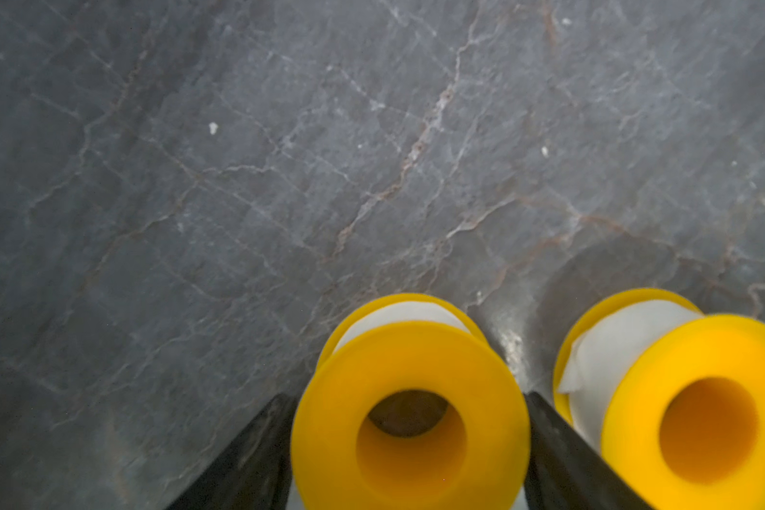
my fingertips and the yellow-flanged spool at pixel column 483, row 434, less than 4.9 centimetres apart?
Yes
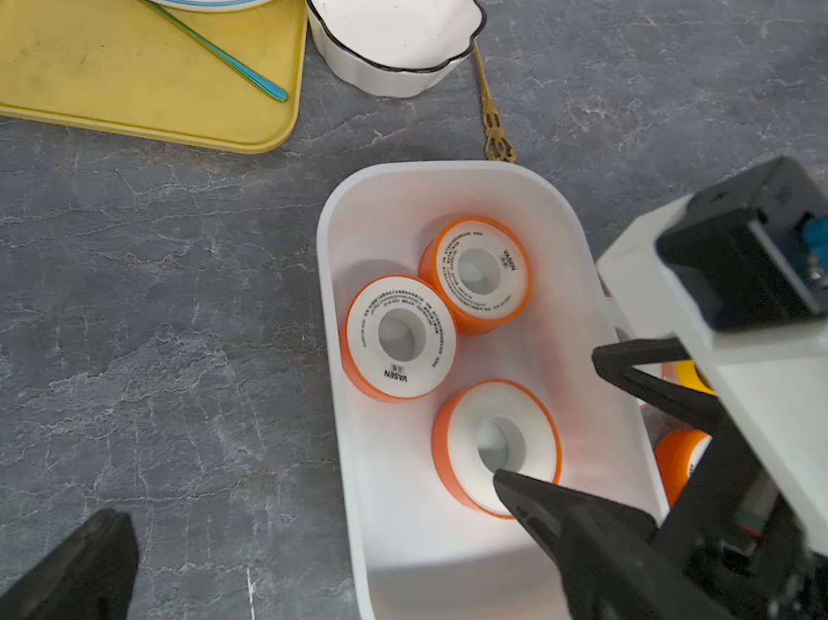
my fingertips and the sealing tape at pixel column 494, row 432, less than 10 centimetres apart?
No
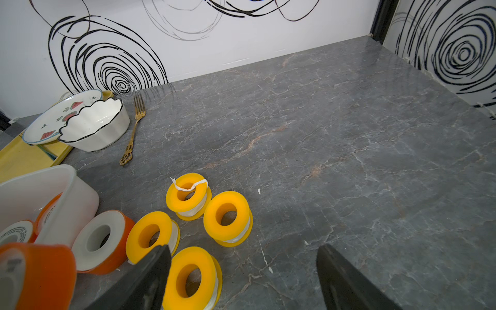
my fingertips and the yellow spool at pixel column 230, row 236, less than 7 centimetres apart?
No
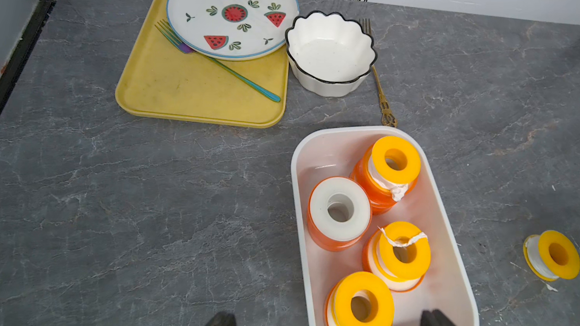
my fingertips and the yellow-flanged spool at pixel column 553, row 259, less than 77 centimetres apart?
Yes
